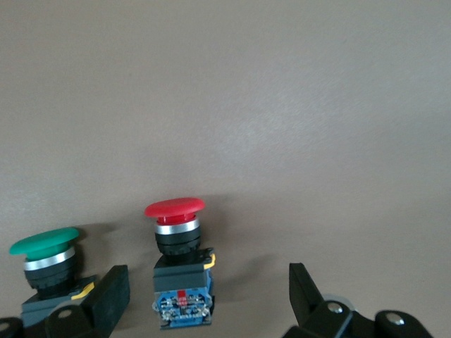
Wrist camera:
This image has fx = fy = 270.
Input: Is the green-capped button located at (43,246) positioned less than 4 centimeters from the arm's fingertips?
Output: Nope.
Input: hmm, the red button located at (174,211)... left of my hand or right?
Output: Left.
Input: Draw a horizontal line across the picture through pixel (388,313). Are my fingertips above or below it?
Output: Above.
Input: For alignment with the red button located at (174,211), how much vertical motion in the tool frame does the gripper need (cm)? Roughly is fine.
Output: 3 centimeters up.
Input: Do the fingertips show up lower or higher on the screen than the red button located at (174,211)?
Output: Lower.
